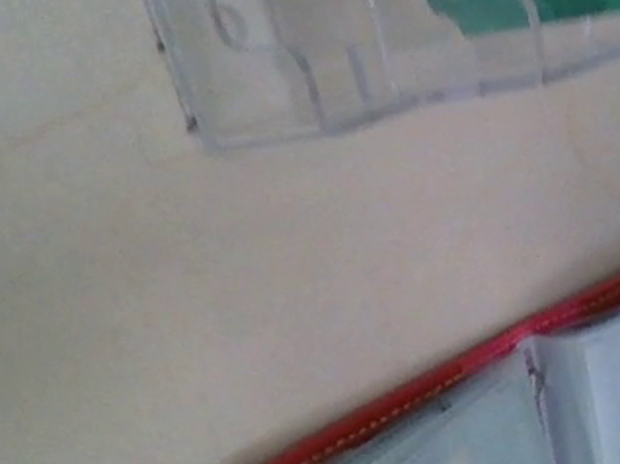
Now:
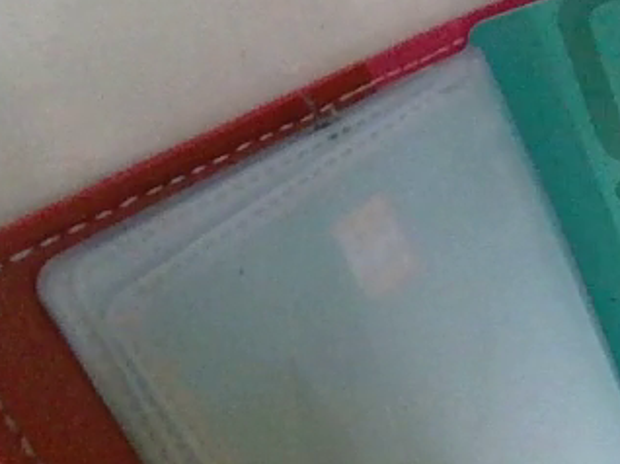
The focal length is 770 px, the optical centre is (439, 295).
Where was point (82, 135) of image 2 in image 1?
[324, 404]
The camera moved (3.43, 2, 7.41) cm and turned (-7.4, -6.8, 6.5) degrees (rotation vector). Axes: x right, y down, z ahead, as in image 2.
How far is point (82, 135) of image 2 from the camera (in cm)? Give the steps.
Same point in image 1: (324, 404)
Lens distortion: small
Without the rotation = (324, 404) rotated by (7.4, 6.8, -6.5) degrees = (424, 310)
Disparity in x = 424 - 82 = 342 px
Pixels from centre = 424 - 439 = -15 px
Depth = (focal length * move right - pixels from centre * move ahead) / disparity = (770 * 3.43 - (-15) * 7.41) / 342 = (2641.1 - (-111.15)) / 342 = 2752.25 / 342 = 8.0 cm
